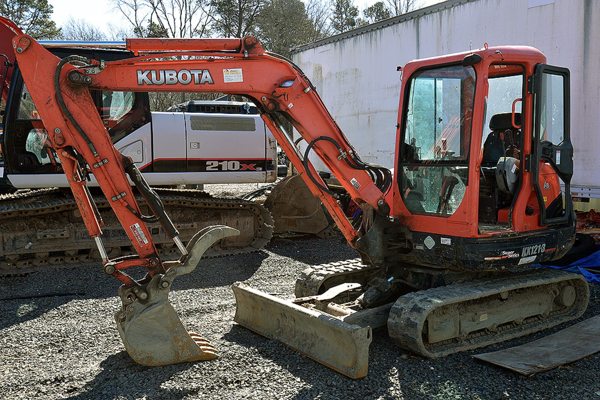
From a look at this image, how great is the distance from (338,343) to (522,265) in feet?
6.50

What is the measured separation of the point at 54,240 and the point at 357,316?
4.73 m

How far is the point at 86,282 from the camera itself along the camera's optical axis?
6625 millimetres

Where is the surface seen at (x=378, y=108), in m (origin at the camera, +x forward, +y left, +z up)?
(10.33, -1.49, 1.75)

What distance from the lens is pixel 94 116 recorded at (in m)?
4.05

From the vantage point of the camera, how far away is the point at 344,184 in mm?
4738

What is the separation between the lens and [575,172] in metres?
7.55

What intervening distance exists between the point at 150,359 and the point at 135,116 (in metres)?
4.24

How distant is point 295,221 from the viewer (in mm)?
9242

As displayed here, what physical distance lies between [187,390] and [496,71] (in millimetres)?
3675

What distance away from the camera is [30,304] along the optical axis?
5762 mm

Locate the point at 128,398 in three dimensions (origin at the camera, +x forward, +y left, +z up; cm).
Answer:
(368, 116, -135)

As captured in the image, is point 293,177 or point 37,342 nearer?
point 37,342

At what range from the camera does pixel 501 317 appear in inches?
190

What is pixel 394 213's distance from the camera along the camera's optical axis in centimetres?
495

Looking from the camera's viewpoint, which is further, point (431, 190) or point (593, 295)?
point (593, 295)

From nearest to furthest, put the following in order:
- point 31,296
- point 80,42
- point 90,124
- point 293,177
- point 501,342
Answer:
point 90,124
point 501,342
point 31,296
point 80,42
point 293,177

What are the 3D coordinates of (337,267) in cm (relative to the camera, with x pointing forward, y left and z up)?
(551, -39, -68)

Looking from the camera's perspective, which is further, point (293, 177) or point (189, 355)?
point (293, 177)

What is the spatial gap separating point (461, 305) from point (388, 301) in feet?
2.39

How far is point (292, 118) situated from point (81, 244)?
428cm

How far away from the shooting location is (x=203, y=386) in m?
3.86

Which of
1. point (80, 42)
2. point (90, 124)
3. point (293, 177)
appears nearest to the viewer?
point (90, 124)
